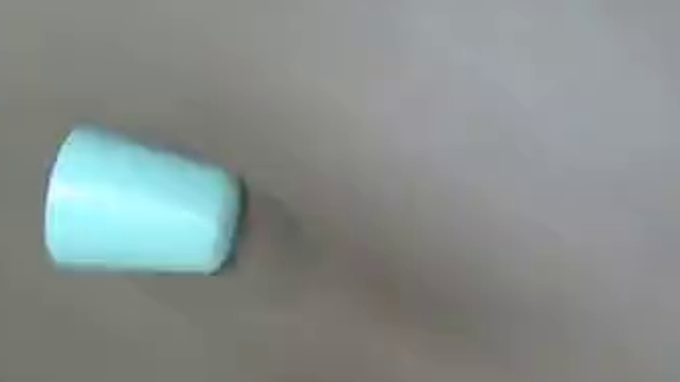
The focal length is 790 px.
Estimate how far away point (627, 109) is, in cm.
44.7
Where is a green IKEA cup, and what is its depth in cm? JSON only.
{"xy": [143, 207], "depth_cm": 40.7}
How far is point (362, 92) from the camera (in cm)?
44.9
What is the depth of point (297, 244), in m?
0.46
